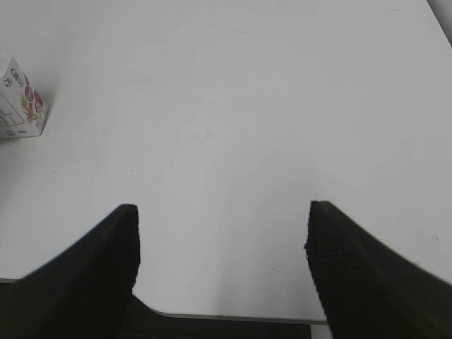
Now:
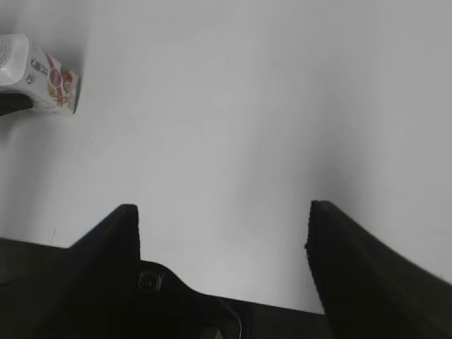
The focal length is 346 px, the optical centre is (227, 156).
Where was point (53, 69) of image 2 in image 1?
[28, 86]
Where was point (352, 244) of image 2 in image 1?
on the gripper
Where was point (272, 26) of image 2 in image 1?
[230, 68]
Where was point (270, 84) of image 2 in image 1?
[231, 106]
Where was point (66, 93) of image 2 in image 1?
[36, 112]
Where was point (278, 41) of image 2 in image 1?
[236, 77]
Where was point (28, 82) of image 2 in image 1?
[6, 84]
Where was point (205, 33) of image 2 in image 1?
[173, 74]
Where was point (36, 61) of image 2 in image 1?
[15, 72]
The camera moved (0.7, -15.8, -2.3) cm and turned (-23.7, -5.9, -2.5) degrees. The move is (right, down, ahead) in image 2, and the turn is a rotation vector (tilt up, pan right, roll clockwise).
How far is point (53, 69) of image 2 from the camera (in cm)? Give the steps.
Match in image 1: (28, 86)
Lens distortion: small
With the camera's turn undone = (28, 86) rotated by (23.7, 5.9, 2.5) degrees = (47, -88)
Shift in y = -88 − 69 = -157 px
Pixels from centre = -88 − 156 = -244 px
Depth = (focal length × move down − pixels from centre × move ahead) / shift = (346 × (-15.8) − (-244) × (-2.3)) / (-157) = (-5466.8 − 561.2) / (-157) = -6028 / (-157) = 38.4 cm
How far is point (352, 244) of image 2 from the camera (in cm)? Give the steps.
Match in image 1: it moves with the camera, so can't triangulate
Depth ≈ 8.9 cm
